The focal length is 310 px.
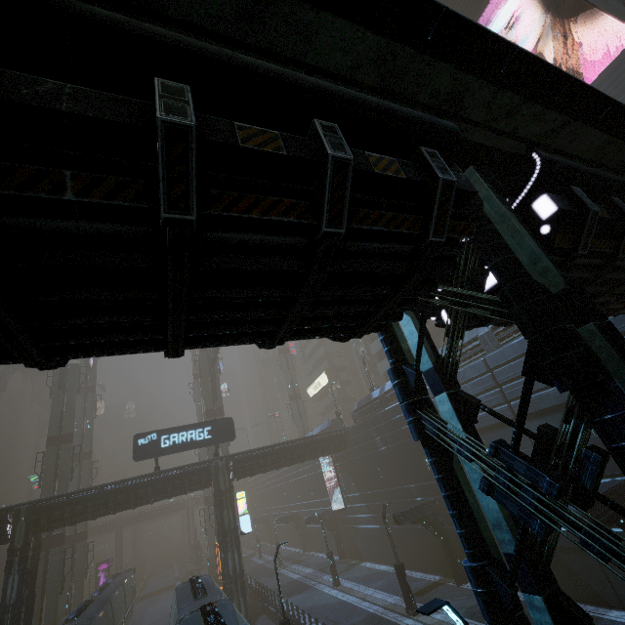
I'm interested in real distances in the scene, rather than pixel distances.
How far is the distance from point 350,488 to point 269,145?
37057 millimetres

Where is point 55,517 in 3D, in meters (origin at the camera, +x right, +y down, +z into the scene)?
(-18.31, 14.56, 22.23)

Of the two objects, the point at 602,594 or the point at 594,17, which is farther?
the point at 594,17

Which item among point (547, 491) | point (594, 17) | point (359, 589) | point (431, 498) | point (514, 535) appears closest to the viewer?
point (547, 491)

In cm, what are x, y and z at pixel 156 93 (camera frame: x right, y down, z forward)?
(-112, -158, 225)

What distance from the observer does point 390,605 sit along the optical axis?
801 inches

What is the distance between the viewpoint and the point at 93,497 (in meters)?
23.4

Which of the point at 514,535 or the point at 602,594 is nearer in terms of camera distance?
the point at 514,535

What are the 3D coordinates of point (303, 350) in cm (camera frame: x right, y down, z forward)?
(-217, 878, 7294)

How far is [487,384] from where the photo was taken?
60.9 feet

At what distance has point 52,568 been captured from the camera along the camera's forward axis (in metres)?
27.6

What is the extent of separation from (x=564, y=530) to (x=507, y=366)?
26.5 ft

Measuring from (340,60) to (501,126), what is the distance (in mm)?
2871

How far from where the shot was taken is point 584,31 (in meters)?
37.5

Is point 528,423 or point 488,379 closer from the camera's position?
point 528,423

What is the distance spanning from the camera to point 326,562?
35312 millimetres

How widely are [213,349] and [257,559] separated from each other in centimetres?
3612

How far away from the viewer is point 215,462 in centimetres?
2788

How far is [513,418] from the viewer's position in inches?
682

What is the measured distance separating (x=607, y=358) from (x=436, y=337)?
34.4 m

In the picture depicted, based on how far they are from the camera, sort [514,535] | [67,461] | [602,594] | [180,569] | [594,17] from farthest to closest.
[180,569], [594,17], [67,461], [602,594], [514,535]

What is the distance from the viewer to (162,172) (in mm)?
2209

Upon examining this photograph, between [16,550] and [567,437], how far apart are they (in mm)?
32123
